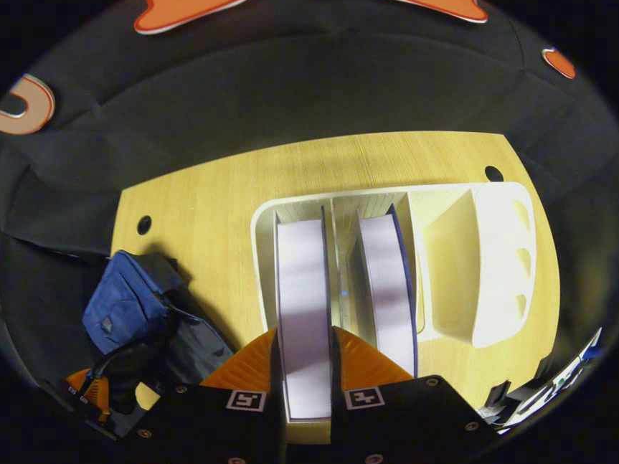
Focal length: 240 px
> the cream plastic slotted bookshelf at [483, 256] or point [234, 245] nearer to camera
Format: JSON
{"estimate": "cream plastic slotted bookshelf at [483, 256]"}
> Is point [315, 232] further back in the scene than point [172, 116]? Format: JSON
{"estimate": false}
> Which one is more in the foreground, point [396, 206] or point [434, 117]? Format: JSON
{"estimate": "point [396, 206]"}
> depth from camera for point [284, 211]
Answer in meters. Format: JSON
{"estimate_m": 0.258}
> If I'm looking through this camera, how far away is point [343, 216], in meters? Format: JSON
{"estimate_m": 0.274}
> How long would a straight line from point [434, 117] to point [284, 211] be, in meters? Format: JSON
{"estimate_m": 0.403}
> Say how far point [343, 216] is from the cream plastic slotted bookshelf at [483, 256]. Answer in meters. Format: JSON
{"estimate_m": 0.188}
